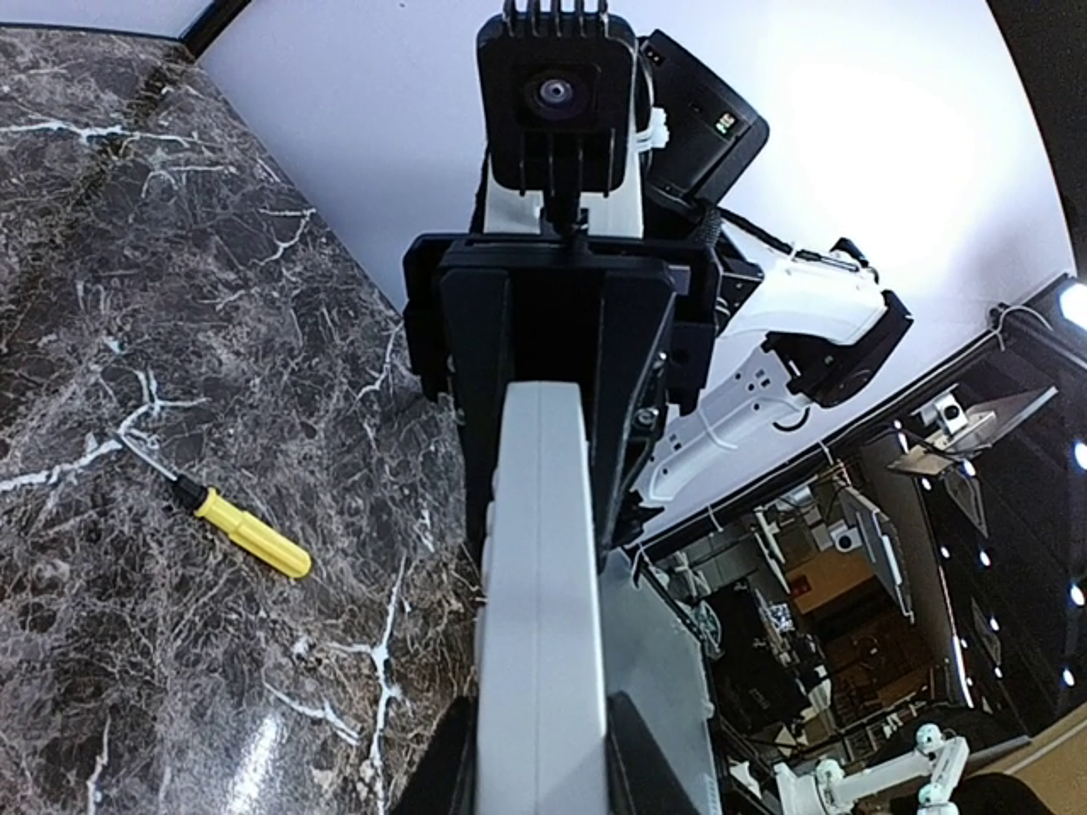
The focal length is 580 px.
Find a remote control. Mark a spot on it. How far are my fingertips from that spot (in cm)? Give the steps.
Where the fingertips would meet: at (543, 718), depth ~ 9.2 cm
Remote control: at (544, 578), depth ~ 10.0 cm
Ahead = object depth - fingertip depth = 10.0 - 9.2 = 0.8 cm
Right of the fingertips ~ 0.0 cm
Down from the fingertips ~ -2.4 cm
Straight-line distance = sqrt(ahead**2 + right**2 + down**2) = sqrt(0.8**2 + 0.0**2 + (-2.4)**2) = 2.5 cm
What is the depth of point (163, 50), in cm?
48.6
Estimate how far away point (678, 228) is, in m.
0.257
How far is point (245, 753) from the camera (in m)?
0.235
